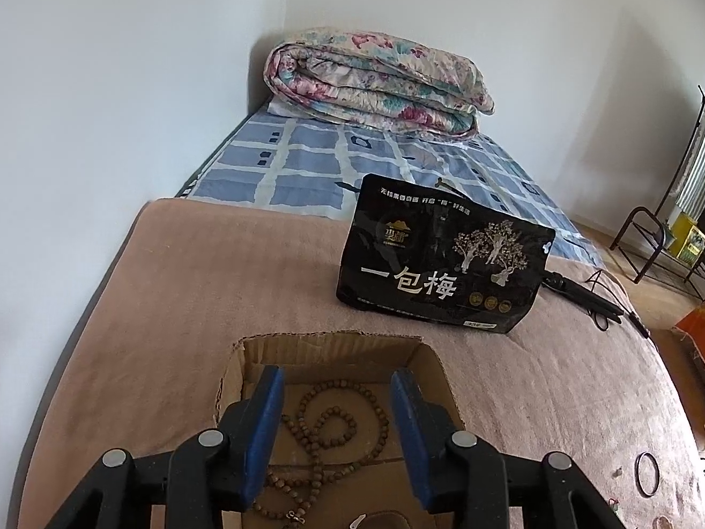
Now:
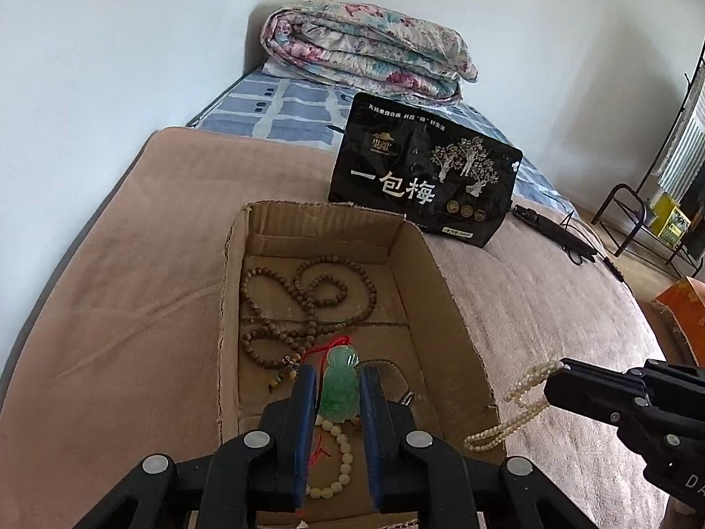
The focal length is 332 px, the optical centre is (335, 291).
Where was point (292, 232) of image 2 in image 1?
[294, 361]
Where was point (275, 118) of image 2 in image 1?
[280, 174]
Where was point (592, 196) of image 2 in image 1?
[609, 218]
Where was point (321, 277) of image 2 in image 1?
[328, 412]
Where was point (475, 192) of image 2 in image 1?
[501, 281]
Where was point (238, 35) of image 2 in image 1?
[238, 74]
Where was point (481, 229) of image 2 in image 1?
[506, 318]
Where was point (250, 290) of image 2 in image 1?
hidden
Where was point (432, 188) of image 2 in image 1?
[453, 281]
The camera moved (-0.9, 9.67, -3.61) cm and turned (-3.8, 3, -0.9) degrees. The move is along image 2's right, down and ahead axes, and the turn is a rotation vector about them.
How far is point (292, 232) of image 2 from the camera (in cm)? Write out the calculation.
In image 1: (294, 361)
Lens distortion: small
Without the rotation = (294, 361) rotated by (3.8, -3, 0.9) degrees = (276, 338)
Disparity in y = 338 - 232 = 106 px
Pixels from centre = 338 - 291 = 47 px
Depth = (focal length * move down - pixels from centre * move ahead) / disparity = (332 * 9.67 - 47 * (-3.61)) / 106 = (3210.44 - (-169.67)) / 106 = 3380.11 / 106 = 31.9 cm
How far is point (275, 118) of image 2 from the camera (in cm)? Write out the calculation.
In image 1: (280, 174)
Lens distortion: too large to triangulate
Estimated depth ~ 63.5 cm
